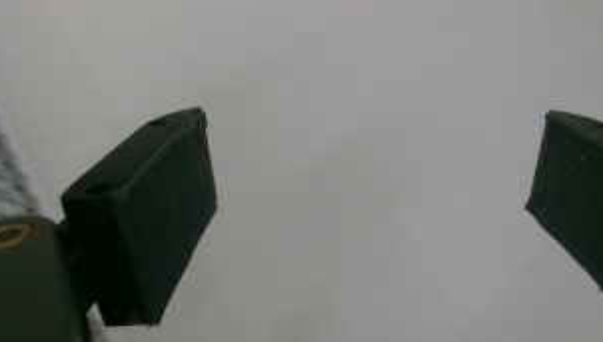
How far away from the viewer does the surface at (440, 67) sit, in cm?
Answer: 24.0cm.
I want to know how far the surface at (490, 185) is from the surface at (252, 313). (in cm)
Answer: 12.8cm.
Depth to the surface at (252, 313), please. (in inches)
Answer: 7.2in.
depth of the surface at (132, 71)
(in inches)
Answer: 9.3in.
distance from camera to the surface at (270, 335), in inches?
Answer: 7.1in.
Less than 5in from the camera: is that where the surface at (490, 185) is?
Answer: No.
